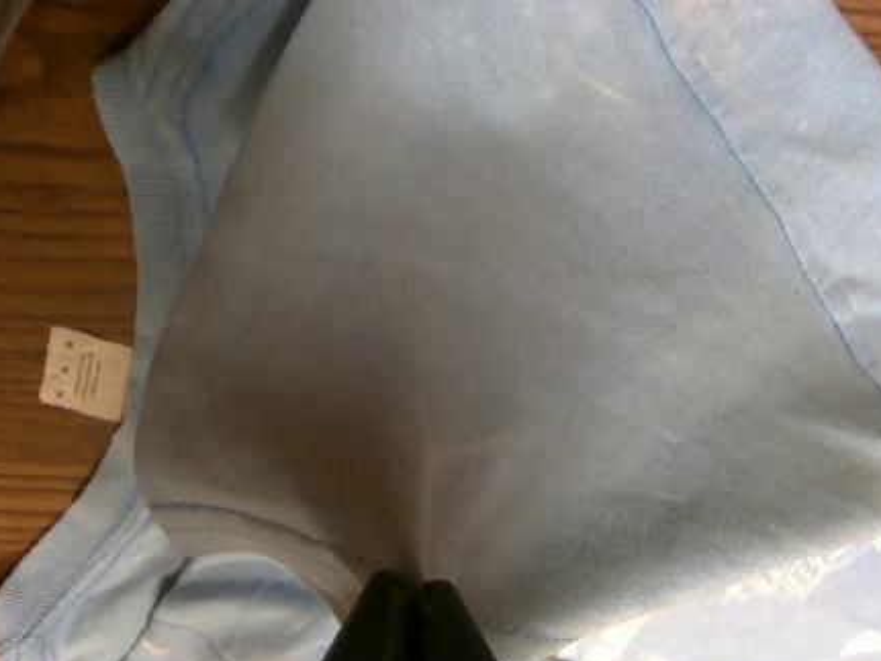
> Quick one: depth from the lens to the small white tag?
0.197 m
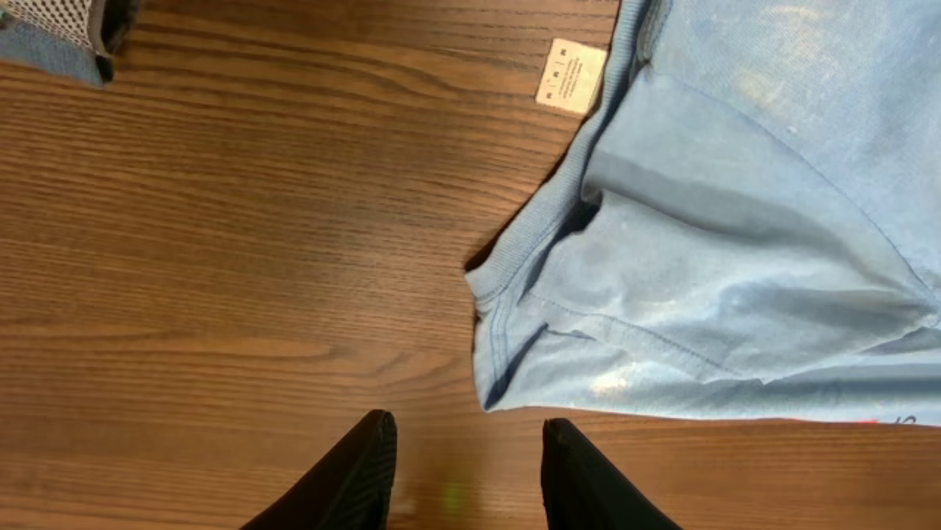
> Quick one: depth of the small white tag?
0.197 m
